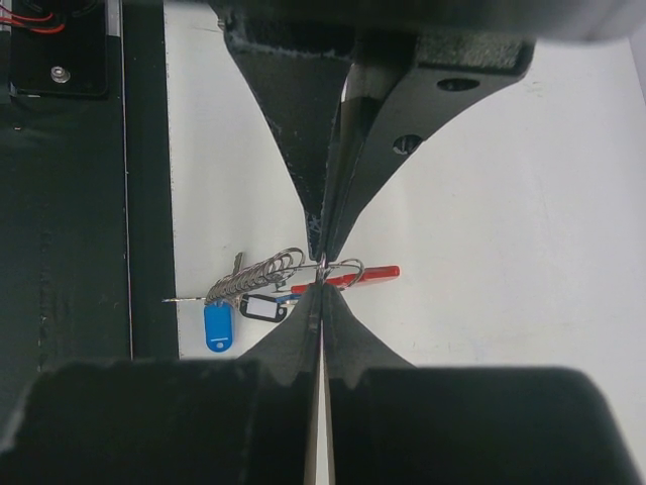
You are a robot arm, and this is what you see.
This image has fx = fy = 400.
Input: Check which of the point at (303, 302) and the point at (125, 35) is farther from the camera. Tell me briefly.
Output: The point at (125, 35) is more distant.
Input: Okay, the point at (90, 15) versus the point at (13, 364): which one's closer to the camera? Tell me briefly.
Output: Looks like the point at (13, 364).
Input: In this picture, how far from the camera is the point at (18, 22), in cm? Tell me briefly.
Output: Close to 32.6 centimeters.
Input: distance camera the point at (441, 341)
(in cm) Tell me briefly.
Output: Roughly 41.4 centimeters.
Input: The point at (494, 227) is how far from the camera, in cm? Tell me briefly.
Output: Approximately 46.6 centimeters.
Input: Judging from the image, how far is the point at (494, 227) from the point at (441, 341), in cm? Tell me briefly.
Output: About 15.4 centimeters apart.
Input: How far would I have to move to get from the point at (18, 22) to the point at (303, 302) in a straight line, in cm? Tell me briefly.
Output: 38.0 centimeters
